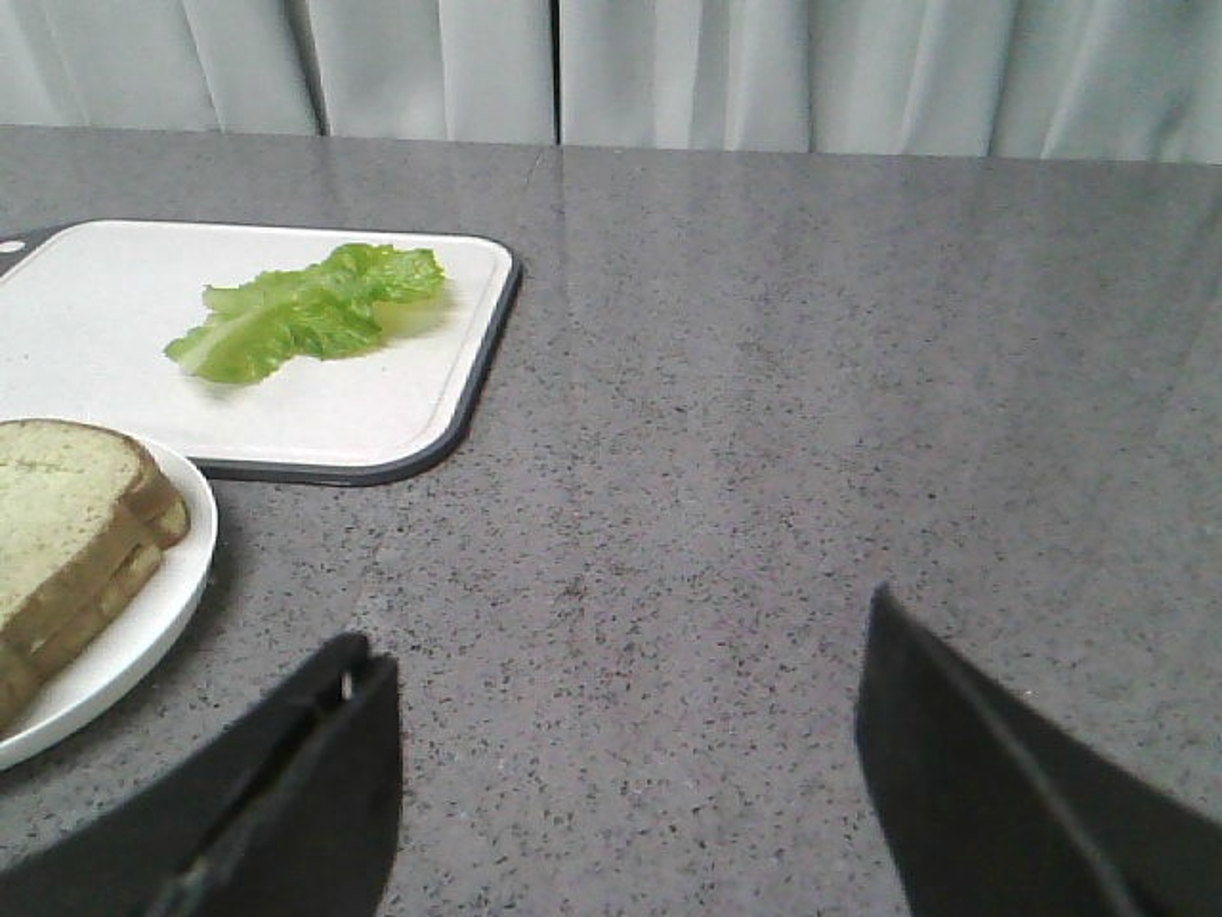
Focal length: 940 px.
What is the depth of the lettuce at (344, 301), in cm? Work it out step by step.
Physical size ≈ 15.0 cm
Edges: (168, 355), (442, 272)
Size in pixels = √((442 − 168)² + (355 − 272)²) = 286 px
Depth = focal length × physical size / size in pixels = 940 × 15.0 / 286 = 49.3 cm
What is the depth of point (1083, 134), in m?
0.734
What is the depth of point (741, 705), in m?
0.333
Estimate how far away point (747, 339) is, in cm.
53.1
